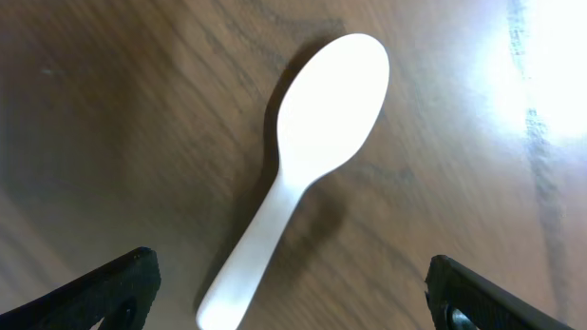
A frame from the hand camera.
Please tell me the depth of the point at (x=164, y=20) as seen from the camera. -> ~11.5 centimetres.
Find the depth of the point at (x=535, y=123). -> ~11.2 centimetres.
How far into the scene is the point at (x=291, y=276), counting from the camera? -> ~15.1 centimetres.
